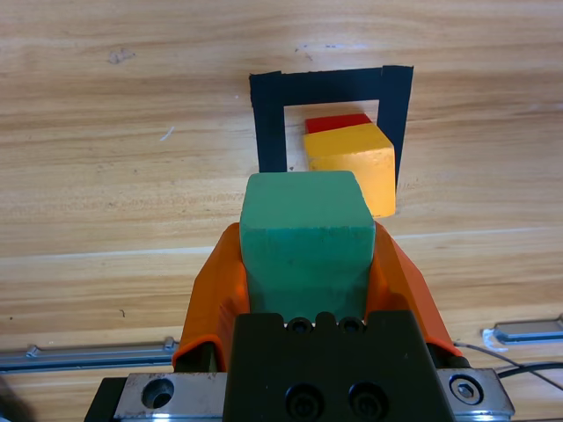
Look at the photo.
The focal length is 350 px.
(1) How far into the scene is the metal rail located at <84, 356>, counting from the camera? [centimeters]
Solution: 33.3
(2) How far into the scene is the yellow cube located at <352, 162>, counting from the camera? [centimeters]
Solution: 16.1
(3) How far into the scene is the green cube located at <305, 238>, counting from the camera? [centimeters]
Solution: 10.4
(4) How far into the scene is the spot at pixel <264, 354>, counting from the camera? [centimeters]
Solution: 6.9
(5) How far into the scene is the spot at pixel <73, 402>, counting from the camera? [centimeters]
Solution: 39.0
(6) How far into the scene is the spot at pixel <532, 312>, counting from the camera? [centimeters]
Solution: 33.6
